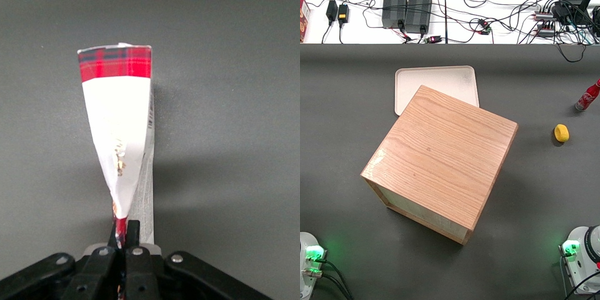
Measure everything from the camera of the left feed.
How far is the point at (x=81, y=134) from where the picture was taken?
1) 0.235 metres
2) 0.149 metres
1) 0.235 metres
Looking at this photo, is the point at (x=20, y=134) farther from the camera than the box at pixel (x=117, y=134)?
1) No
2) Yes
2) Yes
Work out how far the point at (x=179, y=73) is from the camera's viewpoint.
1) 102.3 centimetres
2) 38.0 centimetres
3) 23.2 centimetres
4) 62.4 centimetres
3) 23.2 centimetres
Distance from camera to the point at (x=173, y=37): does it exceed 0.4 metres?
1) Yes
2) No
2) No
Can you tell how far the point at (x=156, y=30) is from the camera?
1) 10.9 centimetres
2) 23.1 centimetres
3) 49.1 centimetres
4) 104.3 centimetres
2) 23.1 centimetres
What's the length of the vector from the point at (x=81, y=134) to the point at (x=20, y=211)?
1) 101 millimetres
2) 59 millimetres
1) 101 millimetres
